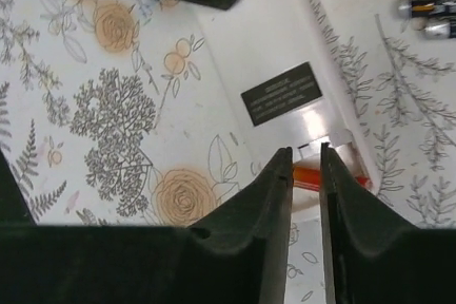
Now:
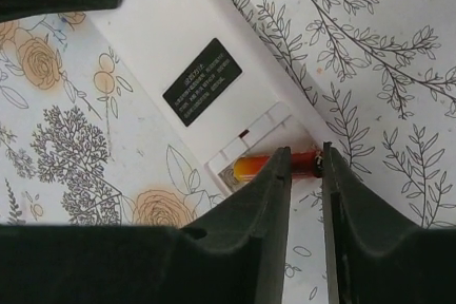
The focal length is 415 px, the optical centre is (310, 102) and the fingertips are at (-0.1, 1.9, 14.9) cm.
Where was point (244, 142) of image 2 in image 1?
[300, 153]
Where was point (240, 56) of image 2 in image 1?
[323, 83]
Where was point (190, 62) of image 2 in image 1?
[277, 74]
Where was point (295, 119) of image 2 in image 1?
[351, 147]
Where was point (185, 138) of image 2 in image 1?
[246, 135]
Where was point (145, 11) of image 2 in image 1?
[251, 20]
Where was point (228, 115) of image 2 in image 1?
[295, 127]
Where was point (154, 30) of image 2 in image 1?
[253, 38]
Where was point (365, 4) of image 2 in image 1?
[432, 73]
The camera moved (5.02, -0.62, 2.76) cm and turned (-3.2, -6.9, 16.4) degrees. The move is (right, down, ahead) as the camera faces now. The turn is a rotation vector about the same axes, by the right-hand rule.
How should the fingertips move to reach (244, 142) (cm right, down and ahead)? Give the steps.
Match in image 1: (300, 153)
Lens distortion: small
Corrected for the turn = (300, 153) rotated by (3.2, 6.9, -16.4) degrees = (361, 124)
Disparity in x = 361 - 244 = 117 px
Pixels from centre = 361 - 310 = 51 px
Depth = (focal length × move right - pixels from centre × move ahead) / disparity = (415 × 5.02 - 51 × 2.76) / 117 = (2083.3 - 140.76) / 117 = 1942.54 / 117 = 16.6 cm
Right of the camera = (x - centre x) × depth / focal length = (244 - 310) × 16.6 / 415 = -2.6 cm
Down from the camera = (y - centre y) × depth / focal length = (142 - 102) × 16.6 / 415 = 1.6 cm
Offset = (right, down, depth) - fingertips = (-2.6, 1.6, 16.6) - (-0.1, 1.9, 14.9) = (-2.5, -0.3, 1.7) cm
Is that point where the fingertips would close? maybe
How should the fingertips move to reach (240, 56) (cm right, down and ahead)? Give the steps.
Match in image 1: (323, 83)
Lens distortion: small
Corrected for the turn = (323, 83) rotated by (3.2, 6.9, -16.4) degrees = (364, 50)
Disparity in x = 364 - 240 = 124 px
Pixels from centre = 364 - 310 = 54 px
Depth = (focal length × move right - pixels from centre × move ahead) / disparity = (415 × 5.02 - 54 × 2.76) / 124 = (2083.3 - 149.04) / 124 = 1934.26 / 124 = 15.6 cm
Right of the camera = (x - centre x) × depth / focal length = (240 - 310) × 15.6 / 415 = -2.6 cm
Down from the camera = (y - centre y) × depth / focal length = (56 - 102) × 15.6 / 415 = -1.7 cm
Offset = (right, down, depth) - fingertips = (-2.6, -1.7, 15.6) - (-0.1, 1.9, 14.9) = (-2.5, -3.6, 0.7) cm
Is that point where the fingertips would close? no
